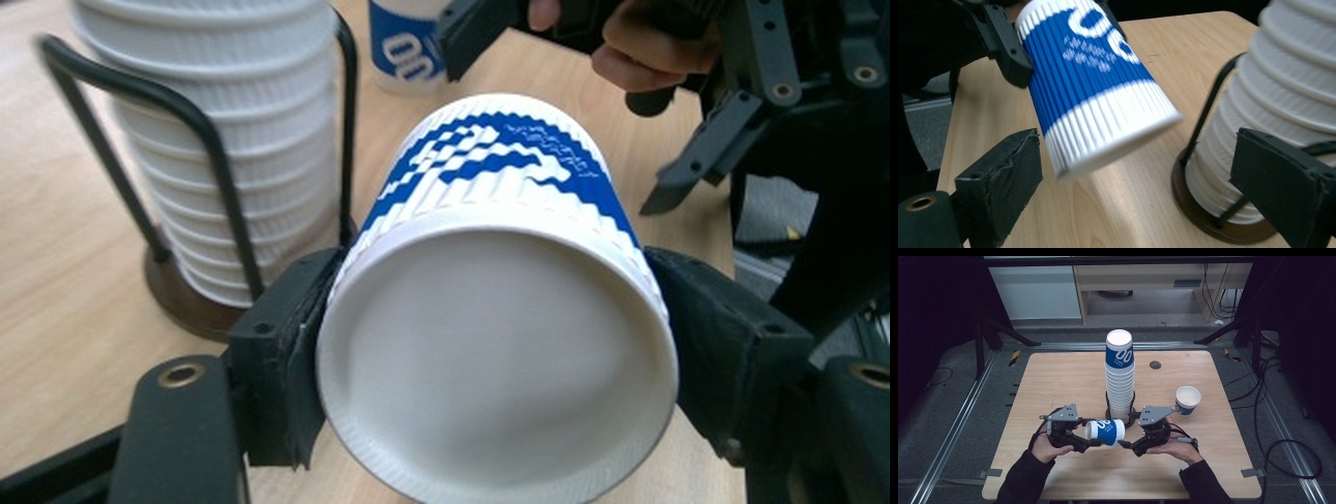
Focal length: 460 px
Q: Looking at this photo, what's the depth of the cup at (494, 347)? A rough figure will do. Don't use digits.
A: Seven centimetres
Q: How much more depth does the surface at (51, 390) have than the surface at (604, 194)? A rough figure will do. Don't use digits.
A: Eleven centimetres
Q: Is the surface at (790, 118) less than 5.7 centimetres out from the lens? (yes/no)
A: No
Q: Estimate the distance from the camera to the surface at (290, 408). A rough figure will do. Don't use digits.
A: Seven centimetres
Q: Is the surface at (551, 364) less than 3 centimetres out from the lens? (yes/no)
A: No
